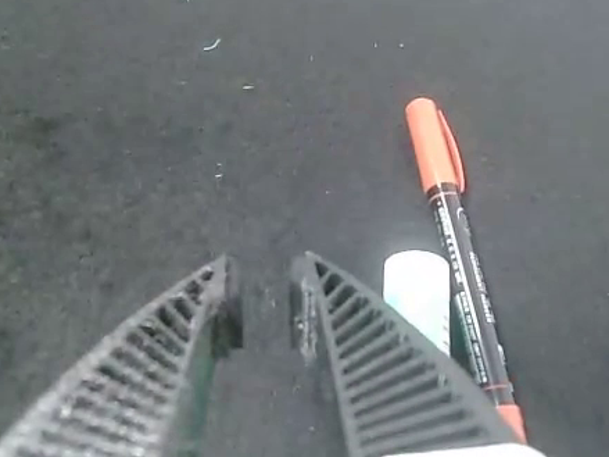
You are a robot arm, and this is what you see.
From where the picture was taken, the white glue stick located at (419, 288) is about 0.186 m away.
The surface at (63, 189) is farther from the camera than the surface at (42, 456) by 0.133 m.
The distance of the surface at (265, 225) from the white glue stick located at (419, 288) is about 0.058 m.
In this photo, of the surface at (219, 429) and the surface at (336, 368), the one closer to the camera is the surface at (336, 368).
In this image, the depth of the surface at (518, 304) is roughly 0.205 m.
Along the camera's viewing axis, the surface at (265, 225) is 0.214 m out.
The 3D distance between the surface at (219, 429) and the surface at (63, 189) comes to 0.099 m.
